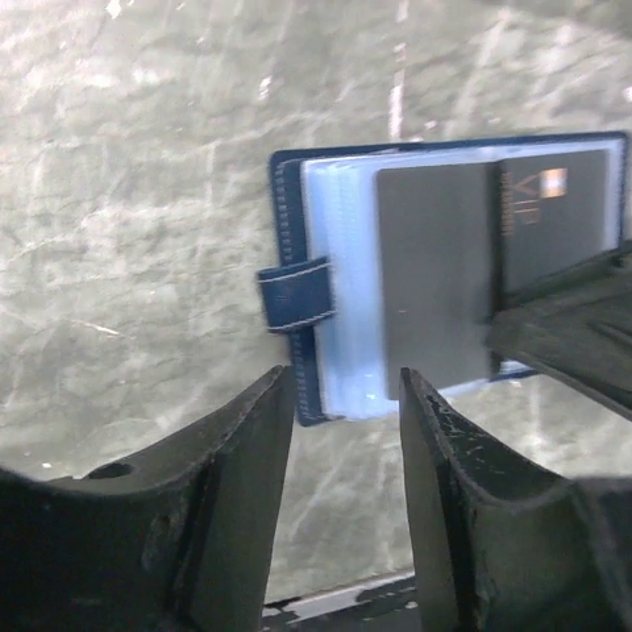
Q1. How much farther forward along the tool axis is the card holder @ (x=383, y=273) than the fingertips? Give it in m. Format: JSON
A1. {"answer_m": 0.048}

